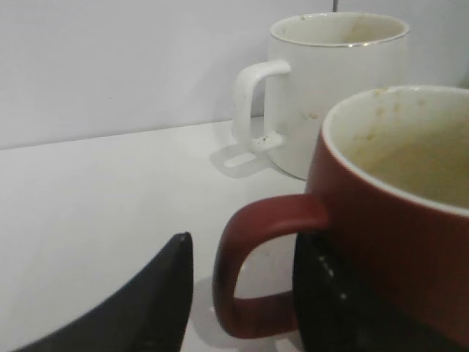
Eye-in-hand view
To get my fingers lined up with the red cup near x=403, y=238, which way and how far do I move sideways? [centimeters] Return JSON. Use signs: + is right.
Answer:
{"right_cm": 3.5}
